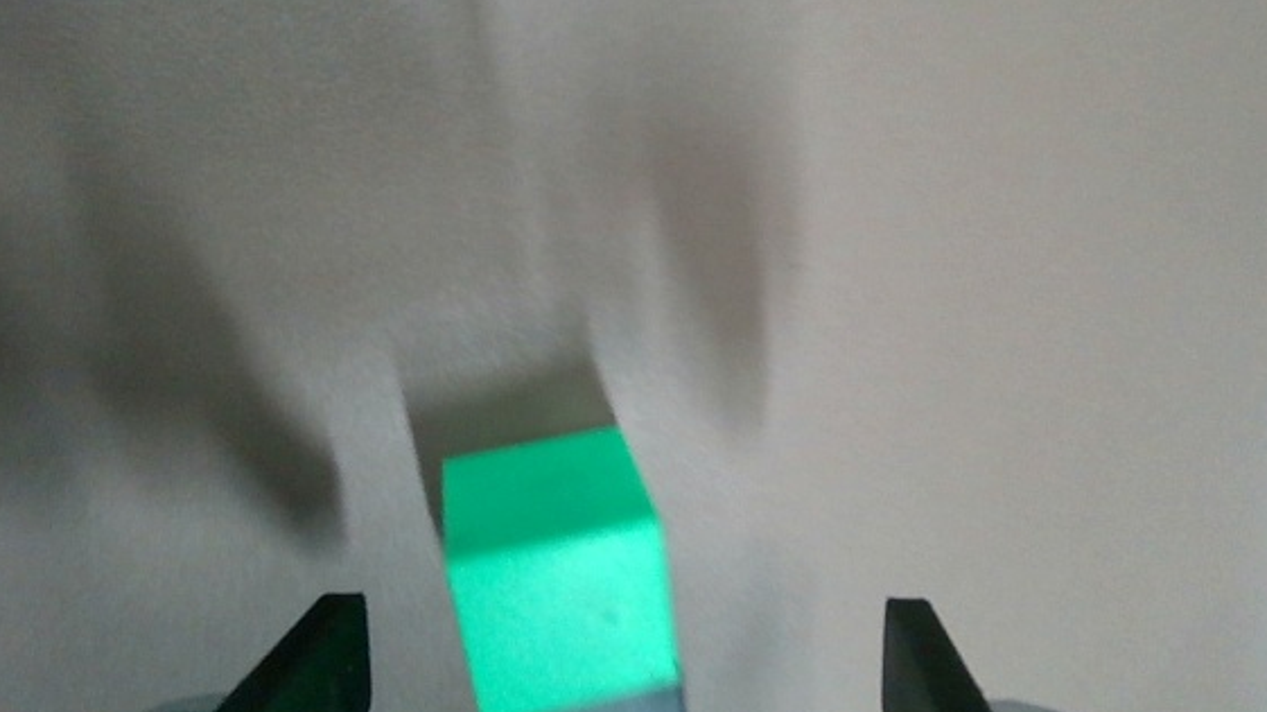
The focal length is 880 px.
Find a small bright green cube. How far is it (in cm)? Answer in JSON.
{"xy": [549, 521], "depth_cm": 13.9}
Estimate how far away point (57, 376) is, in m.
0.141
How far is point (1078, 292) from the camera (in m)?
0.198
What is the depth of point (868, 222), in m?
0.176
